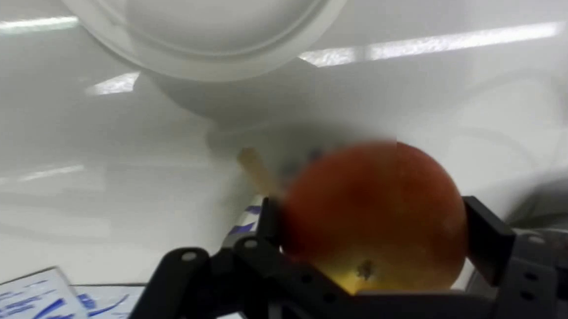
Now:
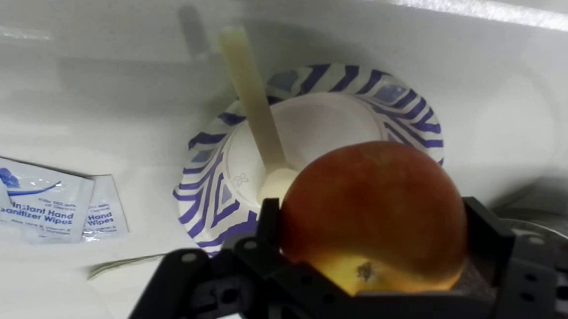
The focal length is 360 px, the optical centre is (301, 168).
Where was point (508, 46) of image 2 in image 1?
[465, 90]
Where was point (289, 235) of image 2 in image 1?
moved
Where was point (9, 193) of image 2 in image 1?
[88, 315]
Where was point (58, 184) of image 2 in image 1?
[126, 297]
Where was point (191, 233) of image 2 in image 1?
hidden
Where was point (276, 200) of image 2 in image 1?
on the gripper
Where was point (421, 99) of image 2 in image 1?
hidden
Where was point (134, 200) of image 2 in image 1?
hidden
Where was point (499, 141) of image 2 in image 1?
[490, 164]
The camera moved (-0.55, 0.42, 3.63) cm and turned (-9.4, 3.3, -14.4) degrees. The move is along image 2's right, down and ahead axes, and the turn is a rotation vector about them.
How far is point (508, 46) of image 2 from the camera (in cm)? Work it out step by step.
Match in image 1: (465, 90)
Lens distortion: small
With the camera's turn undone = (465, 90) rotated by (9.4, -3.3, 14.4) degrees = (468, 71)
Parallax in x = 468 − 508 = -40 px
Pixels from centre = 468 − 301 = 167 px
Depth = (focal length × move right − pixels from centre × move ahead) / parallax = (360 × (-0.55) − 167 × 3.63) / (-40) = (-198 − 606.21) / (-40) = -804.21 / (-40) = 20.1 cm
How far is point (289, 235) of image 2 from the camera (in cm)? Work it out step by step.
Match in image 1: it moved, so can't triangulate
Depth ≈ 13.7 cm
